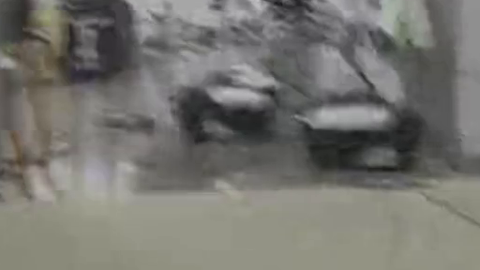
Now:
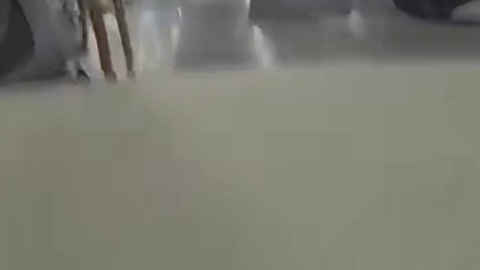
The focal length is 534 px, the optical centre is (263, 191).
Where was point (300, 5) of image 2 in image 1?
[221, 160]
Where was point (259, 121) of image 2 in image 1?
[98, 232]
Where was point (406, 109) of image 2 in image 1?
[218, 224]
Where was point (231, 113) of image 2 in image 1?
[80, 227]
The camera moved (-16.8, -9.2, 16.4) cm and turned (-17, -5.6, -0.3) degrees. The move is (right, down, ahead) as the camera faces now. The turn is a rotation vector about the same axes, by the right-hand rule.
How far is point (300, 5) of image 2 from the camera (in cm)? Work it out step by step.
Same point in image 1: (221, 160)
Lens distortion: too large to triangulate
Estimated depth ≈ 299.3 cm
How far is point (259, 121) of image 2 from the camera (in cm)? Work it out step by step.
Same point in image 1: (98, 232)
Lens distortion: too large to triangulate
Estimated depth ≈ 62.8 cm
